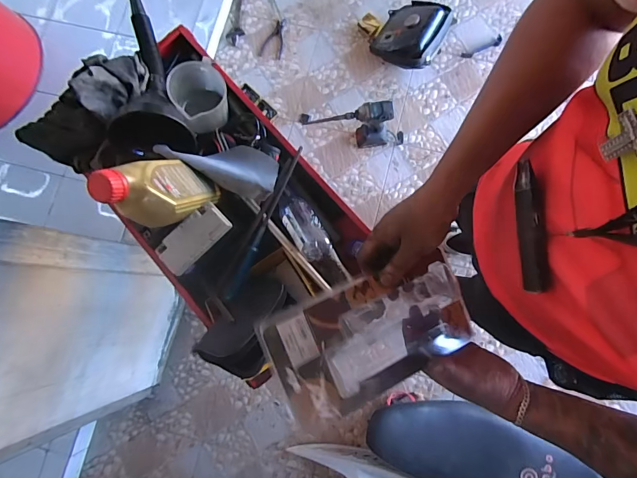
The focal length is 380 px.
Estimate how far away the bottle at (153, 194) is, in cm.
58.4
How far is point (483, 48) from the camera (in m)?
1.476
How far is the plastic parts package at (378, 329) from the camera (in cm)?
44.4
